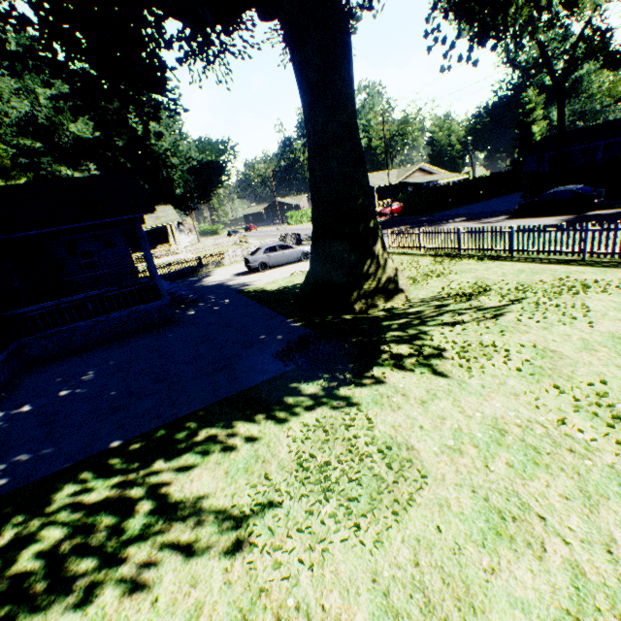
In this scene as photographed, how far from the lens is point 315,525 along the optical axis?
377cm

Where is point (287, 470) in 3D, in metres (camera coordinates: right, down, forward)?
(-0.34, 2.39, 4.64)

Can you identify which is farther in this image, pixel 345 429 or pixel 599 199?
pixel 599 199

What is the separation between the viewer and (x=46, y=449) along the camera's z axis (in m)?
6.23

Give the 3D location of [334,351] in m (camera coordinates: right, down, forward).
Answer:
(0.60, 1.05, 7.90)

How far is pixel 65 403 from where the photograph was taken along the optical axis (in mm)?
7992

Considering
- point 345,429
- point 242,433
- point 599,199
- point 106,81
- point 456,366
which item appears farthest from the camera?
point 599,199

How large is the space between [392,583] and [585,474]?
2703mm

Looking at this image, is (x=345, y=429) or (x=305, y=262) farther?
(x=305, y=262)

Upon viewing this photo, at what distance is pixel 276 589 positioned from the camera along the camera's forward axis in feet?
10.5

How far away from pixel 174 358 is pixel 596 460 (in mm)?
9566

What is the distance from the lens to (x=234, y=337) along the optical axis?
10273mm

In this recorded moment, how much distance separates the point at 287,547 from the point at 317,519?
46 centimetres

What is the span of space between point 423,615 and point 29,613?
4.19 metres

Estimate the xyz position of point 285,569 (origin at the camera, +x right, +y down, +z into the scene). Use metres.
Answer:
(-0.27, 2.81, 3.37)

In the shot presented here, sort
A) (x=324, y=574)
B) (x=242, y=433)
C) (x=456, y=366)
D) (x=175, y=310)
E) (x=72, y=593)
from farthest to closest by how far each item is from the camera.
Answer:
(x=175, y=310)
(x=456, y=366)
(x=242, y=433)
(x=72, y=593)
(x=324, y=574)

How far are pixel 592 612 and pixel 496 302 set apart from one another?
303 inches

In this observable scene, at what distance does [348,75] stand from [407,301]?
690 cm

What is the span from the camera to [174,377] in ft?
27.0

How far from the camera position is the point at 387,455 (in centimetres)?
451

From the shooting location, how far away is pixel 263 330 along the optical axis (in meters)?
10.4

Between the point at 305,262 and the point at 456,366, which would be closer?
the point at 456,366

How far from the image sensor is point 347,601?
9.86ft
